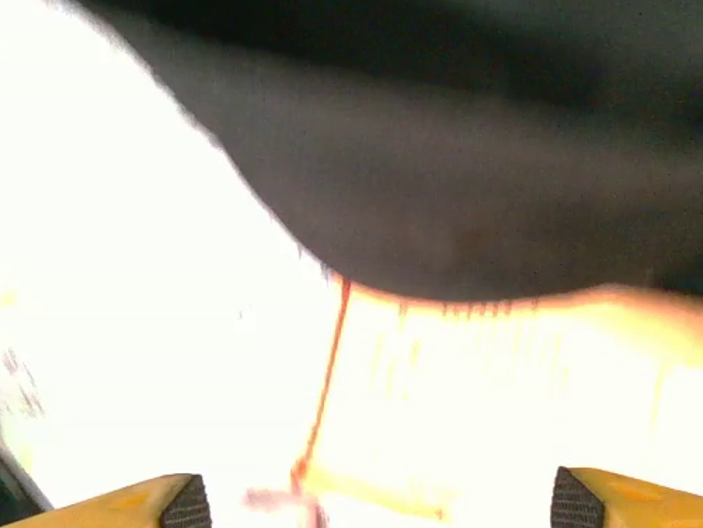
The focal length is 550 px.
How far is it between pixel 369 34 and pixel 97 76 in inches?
7.55

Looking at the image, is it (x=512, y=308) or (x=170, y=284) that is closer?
(x=512, y=308)

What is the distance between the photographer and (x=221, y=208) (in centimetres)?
30.3

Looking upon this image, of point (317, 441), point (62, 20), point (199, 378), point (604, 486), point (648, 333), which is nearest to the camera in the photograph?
point (604, 486)

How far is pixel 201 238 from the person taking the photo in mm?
305

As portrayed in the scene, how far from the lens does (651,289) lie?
0.643 feet

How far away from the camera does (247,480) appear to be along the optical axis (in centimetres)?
27.1

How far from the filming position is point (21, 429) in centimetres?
34.4

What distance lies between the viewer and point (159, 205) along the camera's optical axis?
32.2 cm

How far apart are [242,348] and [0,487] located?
0.621 ft

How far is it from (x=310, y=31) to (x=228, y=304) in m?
0.147

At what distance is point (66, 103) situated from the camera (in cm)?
36.8

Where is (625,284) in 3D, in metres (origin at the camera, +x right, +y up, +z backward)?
(0.100, -0.007, -0.195)

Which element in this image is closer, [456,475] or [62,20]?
[456,475]

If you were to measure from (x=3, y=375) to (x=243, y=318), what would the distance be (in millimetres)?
189

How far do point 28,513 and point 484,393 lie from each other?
29.2cm

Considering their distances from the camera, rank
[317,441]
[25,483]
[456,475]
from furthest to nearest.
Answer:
[25,483] → [317,441] → [456,475]

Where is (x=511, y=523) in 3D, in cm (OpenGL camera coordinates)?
(6.6, -10.6, -21.7)

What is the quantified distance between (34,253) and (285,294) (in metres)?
0.192

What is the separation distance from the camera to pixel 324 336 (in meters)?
0.265

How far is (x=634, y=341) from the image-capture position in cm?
18.9

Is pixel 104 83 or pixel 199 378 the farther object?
pixel 104 83

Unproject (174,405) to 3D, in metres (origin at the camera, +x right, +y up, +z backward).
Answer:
(-0.096, -0.076, -0.297)
